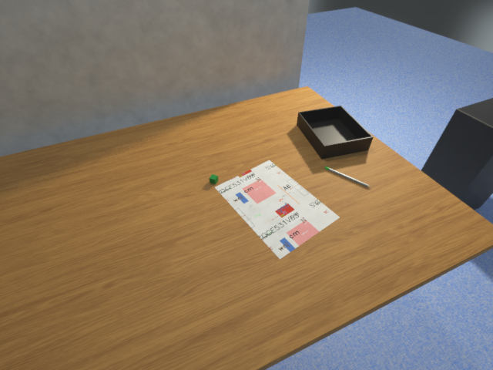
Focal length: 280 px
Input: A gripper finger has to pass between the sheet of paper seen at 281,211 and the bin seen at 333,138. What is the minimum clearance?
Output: 13.9 cm.
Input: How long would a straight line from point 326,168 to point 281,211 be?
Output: 22.9 cm.
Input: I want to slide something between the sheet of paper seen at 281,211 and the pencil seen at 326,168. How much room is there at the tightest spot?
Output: 11.1 cm.
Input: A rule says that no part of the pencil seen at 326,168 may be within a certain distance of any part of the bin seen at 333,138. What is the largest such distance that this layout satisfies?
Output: 4.2 cm.
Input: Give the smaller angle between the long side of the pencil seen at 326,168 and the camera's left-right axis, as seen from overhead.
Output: 38°.
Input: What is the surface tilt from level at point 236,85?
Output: 90°.
